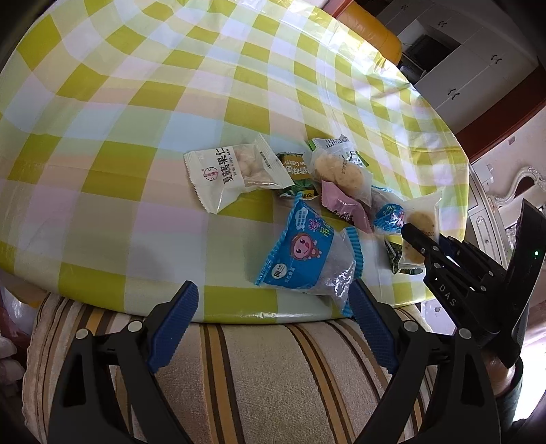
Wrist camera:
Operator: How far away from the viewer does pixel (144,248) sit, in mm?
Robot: 125
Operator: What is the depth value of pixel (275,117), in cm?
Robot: 24.7
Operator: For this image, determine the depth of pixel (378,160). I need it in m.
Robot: 0.350
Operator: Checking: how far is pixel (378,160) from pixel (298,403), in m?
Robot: 0.392
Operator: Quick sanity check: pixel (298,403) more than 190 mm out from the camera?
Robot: no
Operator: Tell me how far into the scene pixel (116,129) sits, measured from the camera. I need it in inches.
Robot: 5.5
